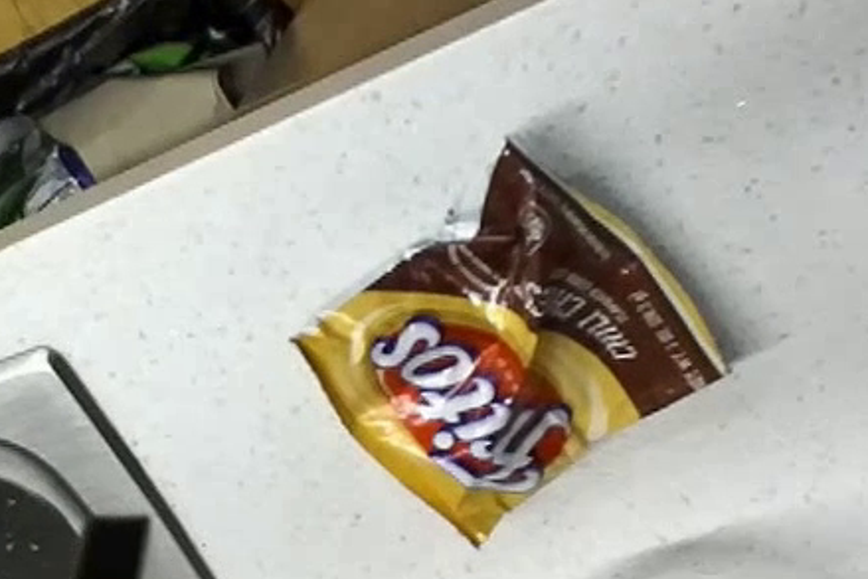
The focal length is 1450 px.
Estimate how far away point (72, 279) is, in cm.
57.5
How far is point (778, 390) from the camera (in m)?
0.546
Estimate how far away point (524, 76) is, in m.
0.504
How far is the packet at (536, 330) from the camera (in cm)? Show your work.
Real span ≈ 12.2 cm
Opposite edges: (387, 467), (637, 239)
Span in the image = √((637 - 387)² + (467 - 239)²) = 338 px
Distance from the camera = focal length · real span / span in the image = 1450 · 12.2 / 338 = 52.3 cm
